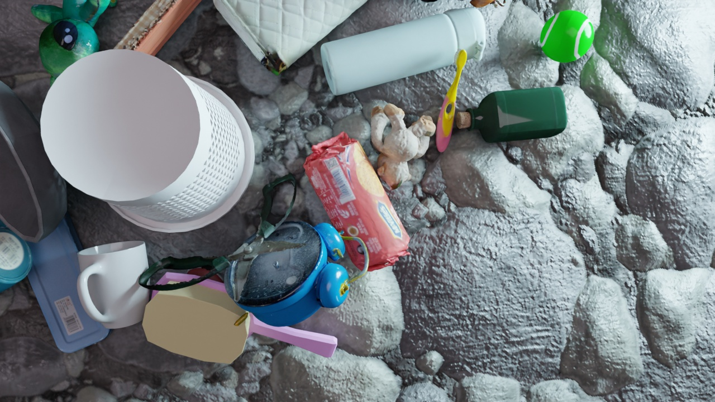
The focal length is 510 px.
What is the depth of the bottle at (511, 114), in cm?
66.0
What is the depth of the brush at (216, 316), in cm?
60.7
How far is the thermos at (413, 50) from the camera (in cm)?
64.5
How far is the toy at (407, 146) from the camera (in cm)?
64.7
